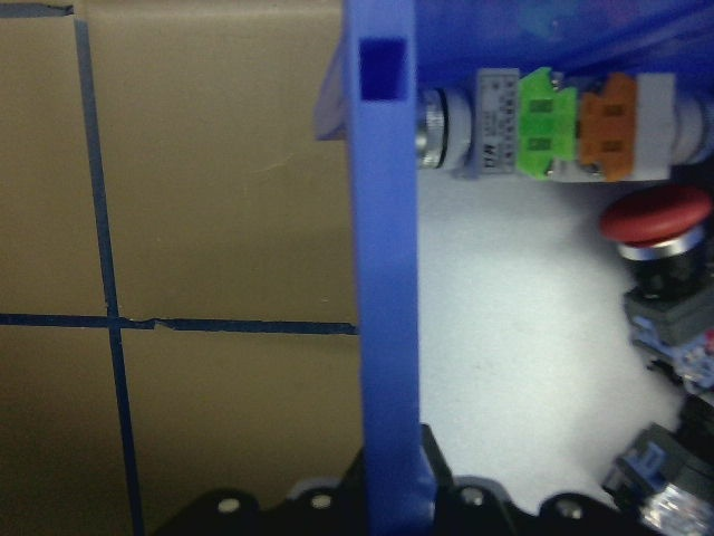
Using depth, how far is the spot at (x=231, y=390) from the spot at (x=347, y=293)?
5.0 in

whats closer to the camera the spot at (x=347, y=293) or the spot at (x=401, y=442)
the spot at (x=401, y=442)

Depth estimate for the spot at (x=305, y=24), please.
14.1 in

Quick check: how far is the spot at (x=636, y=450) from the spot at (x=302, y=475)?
10.6 in

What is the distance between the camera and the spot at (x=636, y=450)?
15.9 in

